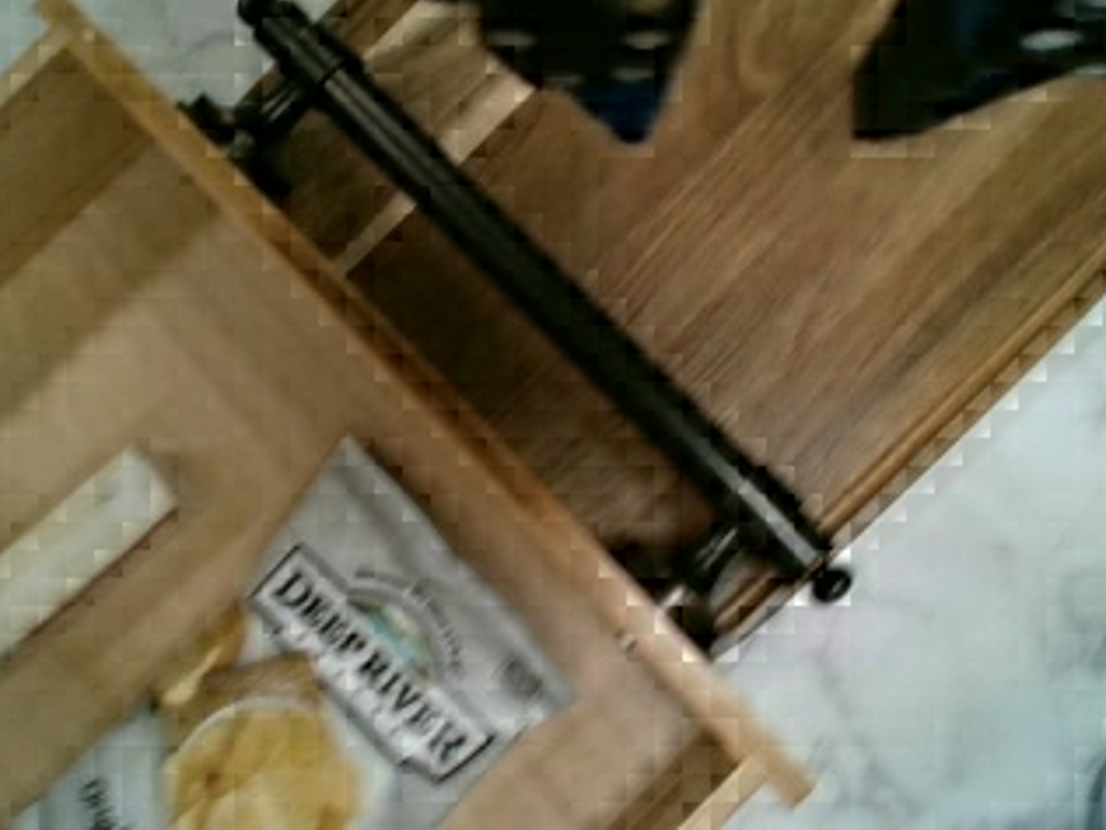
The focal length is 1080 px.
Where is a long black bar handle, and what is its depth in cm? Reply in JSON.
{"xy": [540, 295], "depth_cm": 37.6}
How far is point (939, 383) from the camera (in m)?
0.431
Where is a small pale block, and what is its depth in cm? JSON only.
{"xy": [33, 576], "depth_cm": 39.9}
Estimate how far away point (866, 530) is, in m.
0.440
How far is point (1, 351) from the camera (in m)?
0.446
